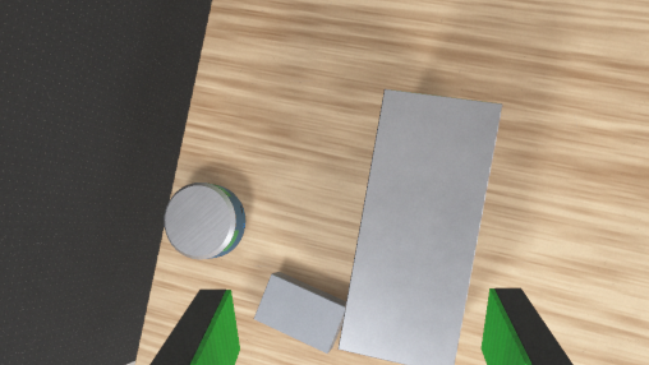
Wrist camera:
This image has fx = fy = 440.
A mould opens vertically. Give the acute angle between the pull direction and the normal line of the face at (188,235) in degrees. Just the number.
0
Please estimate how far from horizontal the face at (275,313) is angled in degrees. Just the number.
0
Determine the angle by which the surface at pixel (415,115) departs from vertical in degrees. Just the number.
90
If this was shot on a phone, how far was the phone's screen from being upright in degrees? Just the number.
75
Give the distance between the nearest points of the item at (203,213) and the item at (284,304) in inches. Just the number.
2.2
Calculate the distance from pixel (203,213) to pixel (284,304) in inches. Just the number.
5.2
